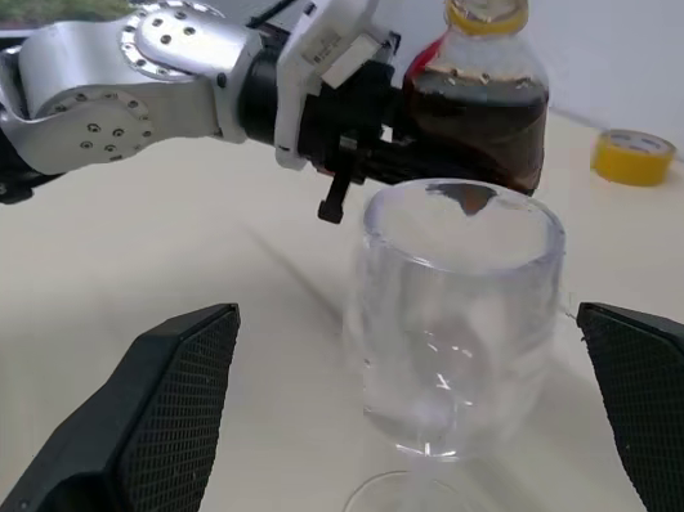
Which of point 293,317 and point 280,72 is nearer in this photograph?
point 280,72

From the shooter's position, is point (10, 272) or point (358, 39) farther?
point (10, 272)

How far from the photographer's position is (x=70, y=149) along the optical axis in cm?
27.7

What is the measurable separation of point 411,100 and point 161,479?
21.0cm

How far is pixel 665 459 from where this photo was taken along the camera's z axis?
0.073 metres

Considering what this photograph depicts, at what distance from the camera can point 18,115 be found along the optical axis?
26.1 cm

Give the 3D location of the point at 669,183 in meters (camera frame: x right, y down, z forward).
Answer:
(0.387, -0.086, 0.583)

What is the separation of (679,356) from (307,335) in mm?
286

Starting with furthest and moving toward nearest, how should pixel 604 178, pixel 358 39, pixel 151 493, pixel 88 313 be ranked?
pixel 604 178 → pixel 88 313 → pixel 358 39 → pixel 151 493

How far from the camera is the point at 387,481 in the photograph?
10.15 inches

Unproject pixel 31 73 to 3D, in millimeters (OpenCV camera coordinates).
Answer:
(-157, -92, 263)

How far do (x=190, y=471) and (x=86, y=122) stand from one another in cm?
24.3

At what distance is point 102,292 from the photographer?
1.248ft

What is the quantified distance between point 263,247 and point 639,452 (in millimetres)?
374

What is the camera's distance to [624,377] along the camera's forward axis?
0.281 ft

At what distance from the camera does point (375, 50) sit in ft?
0.744

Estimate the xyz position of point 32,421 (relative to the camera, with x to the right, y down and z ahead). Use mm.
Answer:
(-173, 93, 284)

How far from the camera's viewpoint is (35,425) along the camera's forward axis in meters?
0.282

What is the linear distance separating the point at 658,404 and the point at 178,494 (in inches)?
2.87

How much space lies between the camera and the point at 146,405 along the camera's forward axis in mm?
64

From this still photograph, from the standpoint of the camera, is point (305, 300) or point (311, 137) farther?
point (305, 300)

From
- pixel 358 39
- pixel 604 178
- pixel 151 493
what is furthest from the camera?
pixel 604 178

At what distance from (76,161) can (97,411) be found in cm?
25.9
